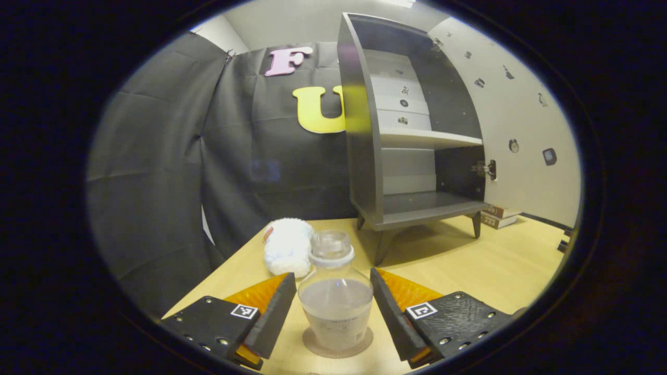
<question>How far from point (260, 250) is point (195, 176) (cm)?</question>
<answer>They're about 64.8 centimeters apart.</answer>
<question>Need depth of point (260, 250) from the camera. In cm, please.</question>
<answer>Depth: 55.5 centimeters.</answer>
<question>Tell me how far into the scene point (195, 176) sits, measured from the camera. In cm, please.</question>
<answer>Its depth is about 72.1 centimeters.</answer>
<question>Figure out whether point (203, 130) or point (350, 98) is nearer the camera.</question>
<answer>Point (350, 98) is in front.</answer>
